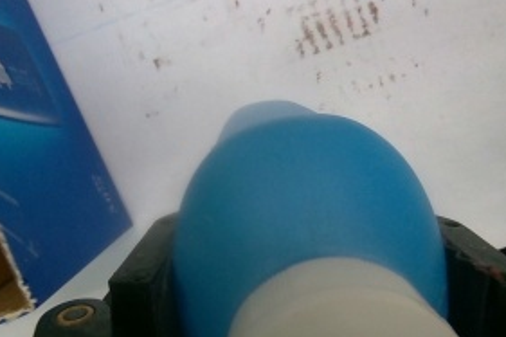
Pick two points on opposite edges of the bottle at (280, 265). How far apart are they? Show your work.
Actual span: about 5.8 cm
Edge pixels: (173, 267), (443, 263)
Span in the image = sqrt((443 - 173)^2 + (267 - 263)^2) = 270 px
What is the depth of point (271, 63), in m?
0.325
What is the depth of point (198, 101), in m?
0.328
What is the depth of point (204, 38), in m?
0.317
